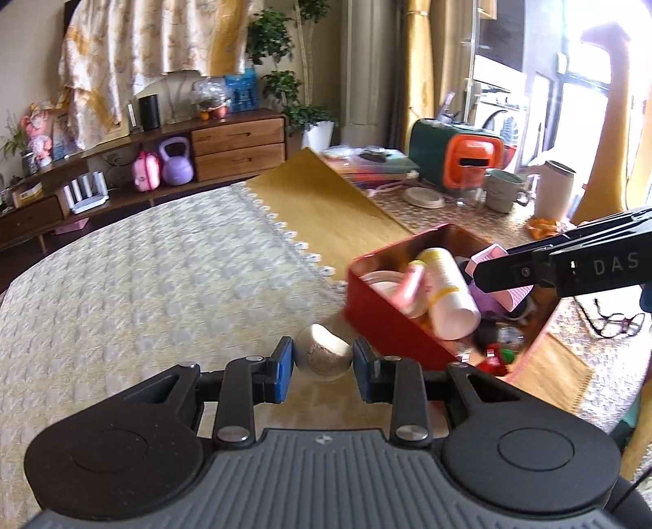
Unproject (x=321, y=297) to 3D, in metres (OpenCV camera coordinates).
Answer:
(-0.001, 0.029, 0.341)

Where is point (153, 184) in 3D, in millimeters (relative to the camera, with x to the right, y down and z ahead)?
(-903, -460, 1404)

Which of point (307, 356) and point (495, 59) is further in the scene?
point (495, 59)

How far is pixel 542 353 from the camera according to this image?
26.5 centimetres

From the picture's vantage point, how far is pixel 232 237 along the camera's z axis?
44.2cm

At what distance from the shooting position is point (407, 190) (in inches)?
22.78

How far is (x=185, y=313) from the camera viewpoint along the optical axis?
1.035 feet

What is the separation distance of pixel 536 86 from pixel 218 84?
2376 millimetres

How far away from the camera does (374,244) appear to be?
1.417ft

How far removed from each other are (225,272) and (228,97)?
1.528 meters

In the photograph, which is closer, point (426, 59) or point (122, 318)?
point (122, 318)

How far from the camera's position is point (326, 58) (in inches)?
58.82

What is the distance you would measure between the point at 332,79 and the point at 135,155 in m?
1.277

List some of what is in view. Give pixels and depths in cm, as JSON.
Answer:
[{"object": "red rectangular metal tin", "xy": [383, 321], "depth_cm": 25.8}, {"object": "pale quilted bedspread", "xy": [163, 276], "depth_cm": 36.7}]

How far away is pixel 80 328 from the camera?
0.928ft

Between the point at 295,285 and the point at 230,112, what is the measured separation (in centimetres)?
163.9

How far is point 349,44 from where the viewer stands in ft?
4.518

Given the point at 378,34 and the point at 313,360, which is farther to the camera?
the point at 378,34
